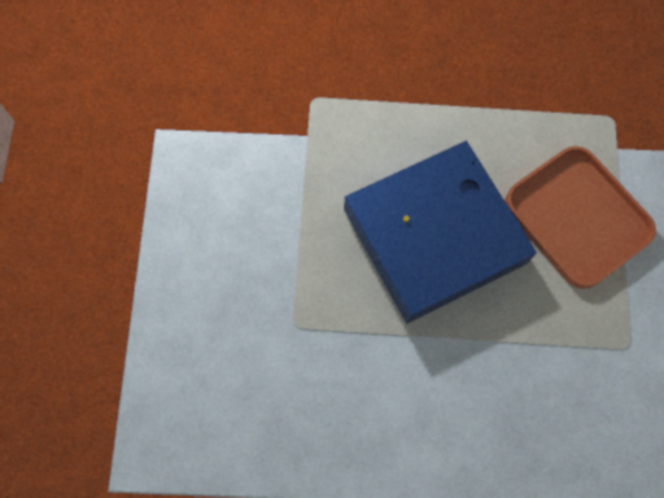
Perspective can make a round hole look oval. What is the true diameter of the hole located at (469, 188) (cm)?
~3.0 cm
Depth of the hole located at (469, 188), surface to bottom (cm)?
~1.0 cm
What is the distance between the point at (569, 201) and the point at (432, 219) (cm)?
~23.5 cm
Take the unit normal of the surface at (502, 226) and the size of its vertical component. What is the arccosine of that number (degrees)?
~0°
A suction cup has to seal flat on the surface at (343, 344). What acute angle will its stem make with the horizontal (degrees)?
~90°
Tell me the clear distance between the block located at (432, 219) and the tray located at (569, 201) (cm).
~1.6 cm
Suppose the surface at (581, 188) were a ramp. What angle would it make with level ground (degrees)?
~0°
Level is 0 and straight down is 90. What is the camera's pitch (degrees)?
~71°
